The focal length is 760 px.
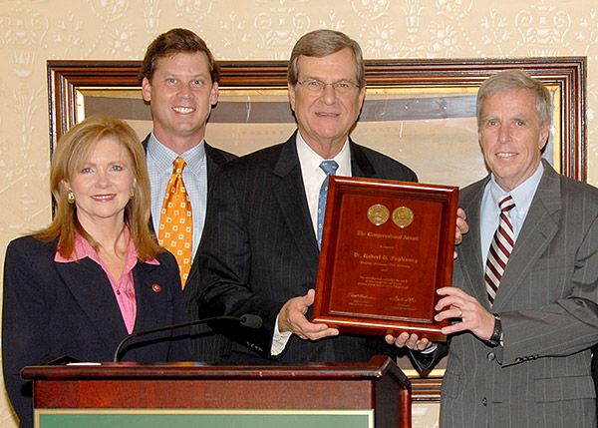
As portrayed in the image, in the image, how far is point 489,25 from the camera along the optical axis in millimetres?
3355

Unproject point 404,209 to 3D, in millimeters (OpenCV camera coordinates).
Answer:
(329, -16, 2373)

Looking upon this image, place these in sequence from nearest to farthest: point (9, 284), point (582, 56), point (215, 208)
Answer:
point (9, 284) < point (215, 208) < point (582, 56)

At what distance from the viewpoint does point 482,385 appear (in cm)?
250

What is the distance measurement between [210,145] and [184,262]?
0.62 m

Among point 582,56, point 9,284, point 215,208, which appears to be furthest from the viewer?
point 582,56

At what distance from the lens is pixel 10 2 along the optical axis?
3387mm

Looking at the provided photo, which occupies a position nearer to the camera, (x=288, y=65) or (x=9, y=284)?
(x=9, y=284)

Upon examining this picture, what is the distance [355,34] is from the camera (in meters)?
3.37

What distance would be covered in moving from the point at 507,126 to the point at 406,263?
2.12ft

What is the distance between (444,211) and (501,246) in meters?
0.31

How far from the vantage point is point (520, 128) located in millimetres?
2594

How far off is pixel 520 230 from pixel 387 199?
0.50m

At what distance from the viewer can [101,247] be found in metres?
2.51

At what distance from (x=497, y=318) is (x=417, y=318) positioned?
11.4 inches

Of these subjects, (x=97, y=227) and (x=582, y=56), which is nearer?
(x=97, y=227)

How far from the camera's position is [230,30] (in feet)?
11.1

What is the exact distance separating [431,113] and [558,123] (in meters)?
0.55

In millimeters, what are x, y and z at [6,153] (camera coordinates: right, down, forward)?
(-1312, -273, 3396)

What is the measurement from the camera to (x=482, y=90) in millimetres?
2668

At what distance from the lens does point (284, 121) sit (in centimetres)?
337

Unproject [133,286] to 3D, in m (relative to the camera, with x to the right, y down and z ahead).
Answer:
(-0.54, 0.24, 2.45)

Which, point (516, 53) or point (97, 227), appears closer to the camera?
point (97, 227)
